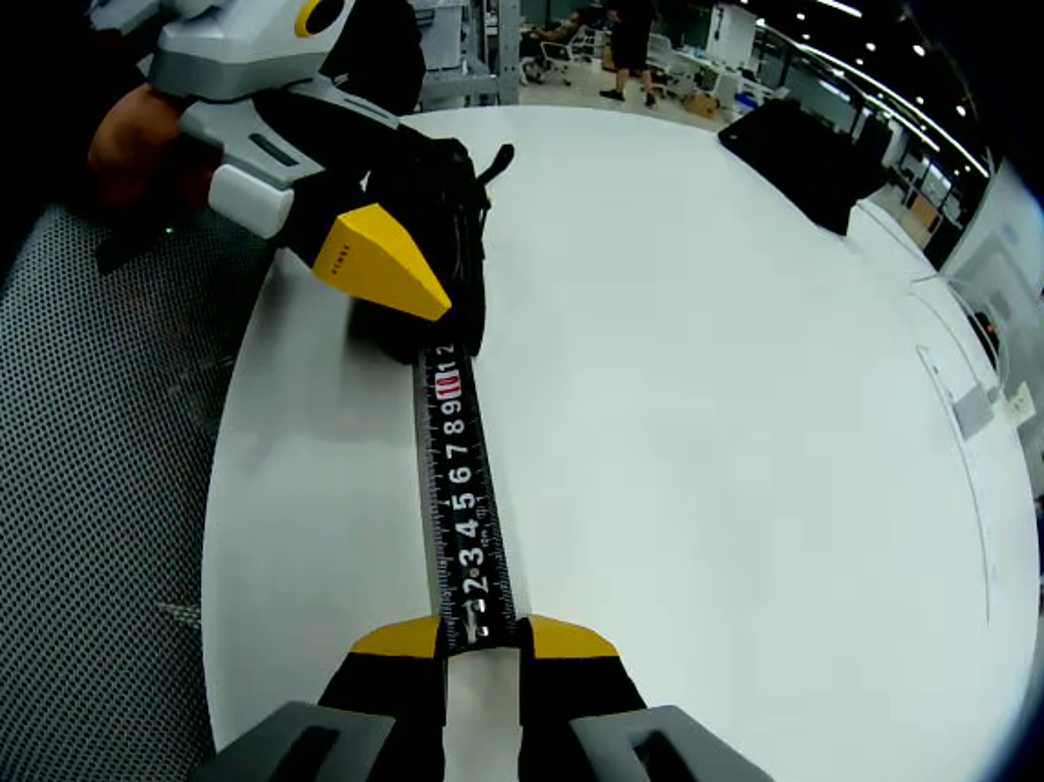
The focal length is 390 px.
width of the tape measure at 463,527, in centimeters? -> It's about 2.3 cm across.
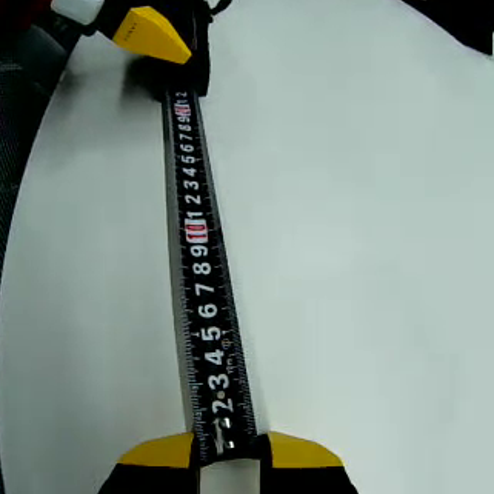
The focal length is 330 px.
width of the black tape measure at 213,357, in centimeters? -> It's about 2.3 cm across.
